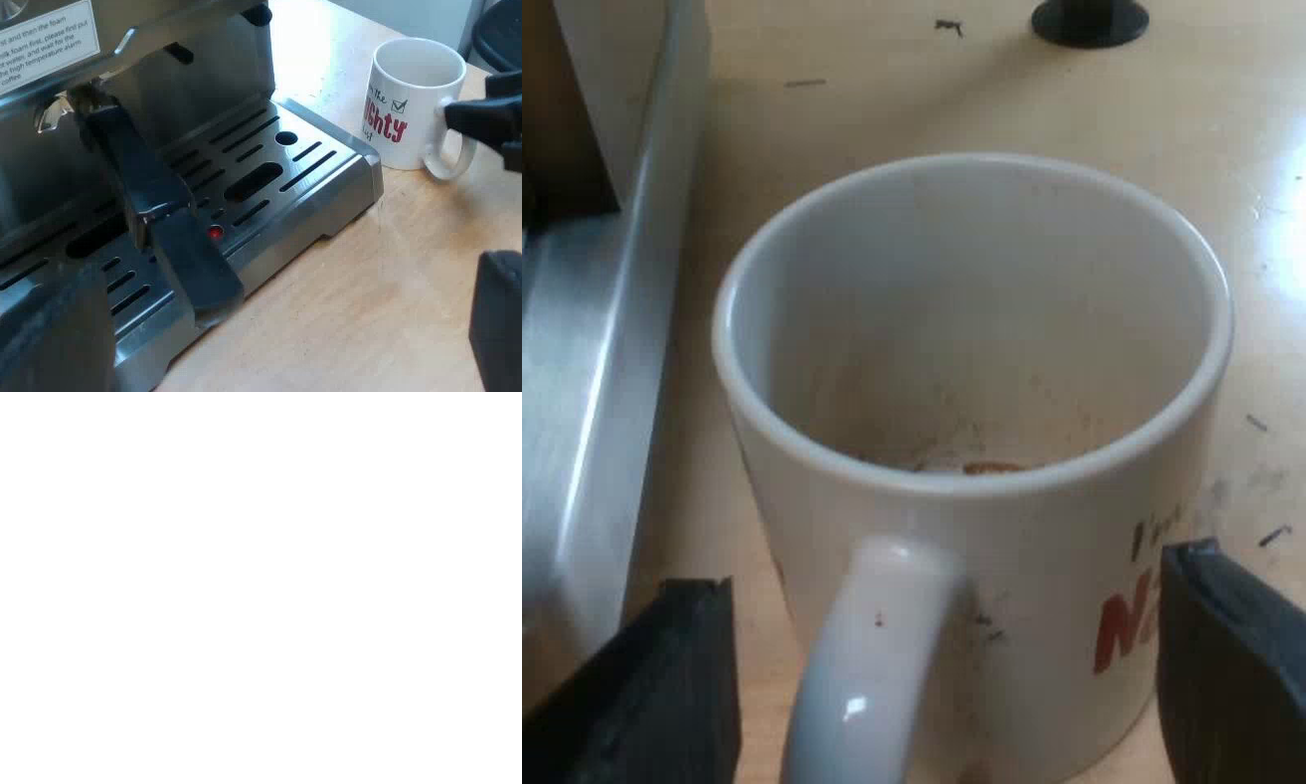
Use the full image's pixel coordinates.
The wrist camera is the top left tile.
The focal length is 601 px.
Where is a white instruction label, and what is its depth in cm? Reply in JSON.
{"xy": [17, 54], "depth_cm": 21.8}
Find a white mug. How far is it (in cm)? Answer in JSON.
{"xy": [413, 102], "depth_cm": 50.2}
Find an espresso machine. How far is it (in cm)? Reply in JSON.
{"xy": [98, 24], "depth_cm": 23.7}
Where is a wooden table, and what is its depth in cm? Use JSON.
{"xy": [416, 283], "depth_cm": 46.1}
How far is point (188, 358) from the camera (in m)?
0.404
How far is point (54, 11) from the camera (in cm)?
22.1
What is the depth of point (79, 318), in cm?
10.3
